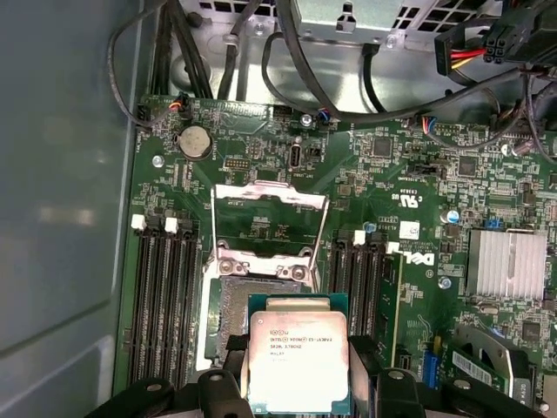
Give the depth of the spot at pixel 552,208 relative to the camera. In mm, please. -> Looks like 228mm.
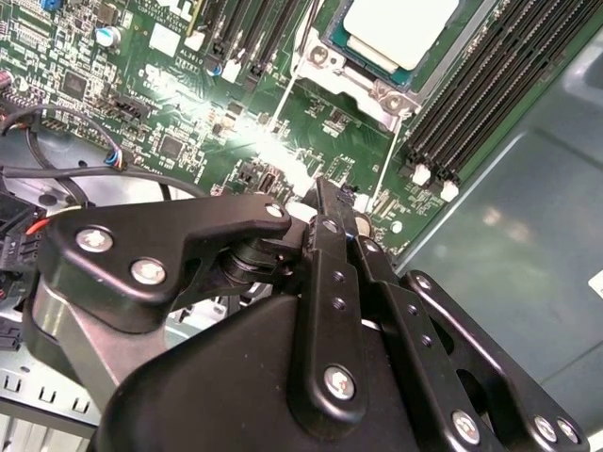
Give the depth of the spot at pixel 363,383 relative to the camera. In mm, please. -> Looks like 65mm.
